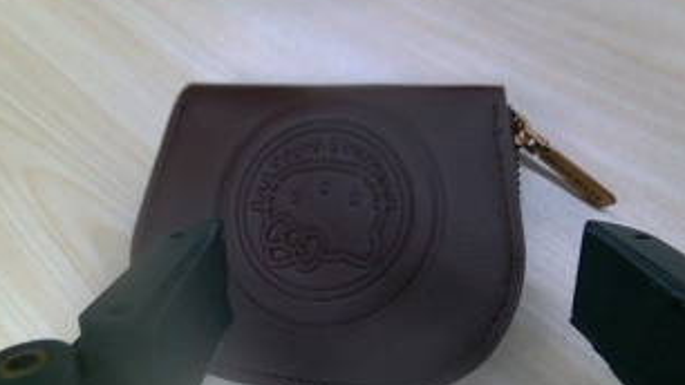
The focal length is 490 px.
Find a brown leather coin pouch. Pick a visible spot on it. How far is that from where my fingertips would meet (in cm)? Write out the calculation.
Where the fingertips would meet: pixel (395, 245), depth ≈ 11.2 cm
Brown leather coin pouch: pixel (357, 177), depth ≈ 13.1 cm
Forward = object depth − fingertip depth = 13.1 − 11.2 = 1.9 cm
Right of the fingertips ≈ -0.9 cm
Down from the fingertips ≈ -1.7 cm
Total distance = √(forward² + right² + down²) = √(1.9² + (-0.9)² + (-1.7)²) = 2.7 cm
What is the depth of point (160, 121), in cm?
18.0
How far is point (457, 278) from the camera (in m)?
0.12
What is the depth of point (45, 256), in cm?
18.0
